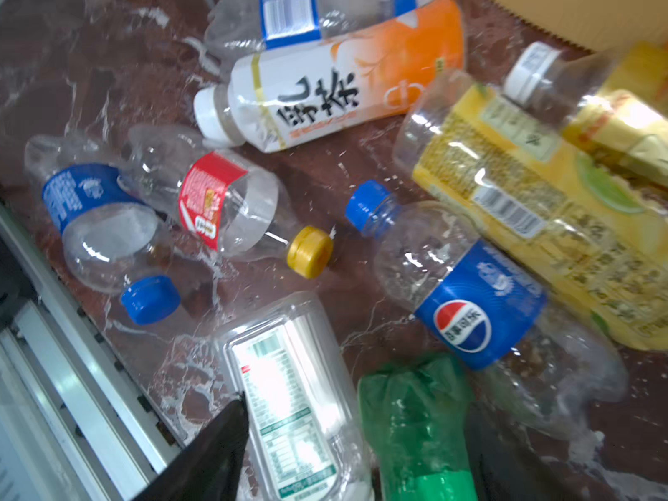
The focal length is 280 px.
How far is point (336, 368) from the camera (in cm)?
14.8
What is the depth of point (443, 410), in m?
0.133
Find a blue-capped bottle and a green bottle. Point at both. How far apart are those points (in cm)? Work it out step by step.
Blue-capped bottle: at (542, 364), depth ≈ 12.7 cm
Green bottle: at (414, 399), depth ≈ 13.4 cm
Offset across the image ≈ 5.9 cm
Depth offset = 13.4 - 12.7 = 0.7 cm
Straight-line distance = sqrt(offset across the image^2 + depth offset^2) = sqrt(5.9^2 + 0.7^2) = 5.9 cm
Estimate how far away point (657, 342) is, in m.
0.136
